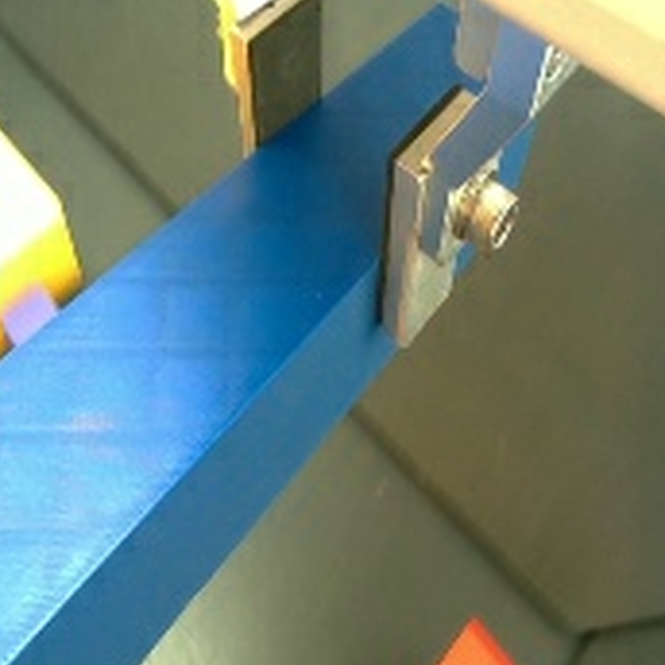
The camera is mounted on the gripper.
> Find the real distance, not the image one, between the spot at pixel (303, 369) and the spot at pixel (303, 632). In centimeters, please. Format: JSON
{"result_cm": 24.3}
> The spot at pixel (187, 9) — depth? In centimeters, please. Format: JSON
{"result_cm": 43.9}
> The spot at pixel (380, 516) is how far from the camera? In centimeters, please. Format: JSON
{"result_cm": 36.2}
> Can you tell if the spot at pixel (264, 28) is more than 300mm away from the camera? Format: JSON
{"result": false}
